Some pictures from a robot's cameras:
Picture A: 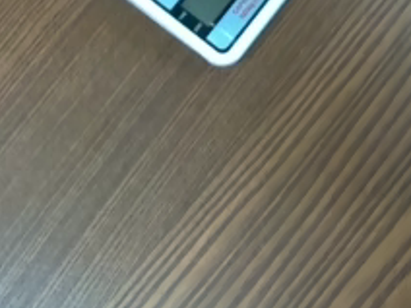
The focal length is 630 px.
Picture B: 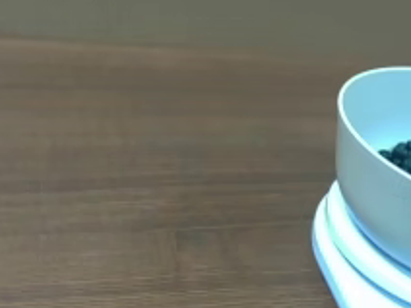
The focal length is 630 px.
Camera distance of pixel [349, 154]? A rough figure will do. 0.32 meters.
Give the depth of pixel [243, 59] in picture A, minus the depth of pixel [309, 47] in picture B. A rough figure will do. -0.30 meters.
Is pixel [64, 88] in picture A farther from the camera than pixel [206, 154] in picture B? No.
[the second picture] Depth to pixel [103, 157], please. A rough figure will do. 0.45 meters.
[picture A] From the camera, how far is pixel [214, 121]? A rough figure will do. 0.36 meters.
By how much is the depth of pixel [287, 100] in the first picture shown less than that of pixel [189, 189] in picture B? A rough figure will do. 0.08 meters.
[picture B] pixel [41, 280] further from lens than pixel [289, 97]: No.
